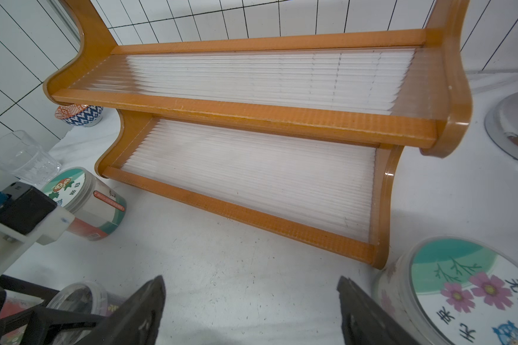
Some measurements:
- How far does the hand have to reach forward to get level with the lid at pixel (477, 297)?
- 1.1 inches in the pointing direction.
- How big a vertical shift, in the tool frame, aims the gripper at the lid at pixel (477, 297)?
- Move 1.7 inches down.
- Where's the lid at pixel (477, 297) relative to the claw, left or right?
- I'm going with right.
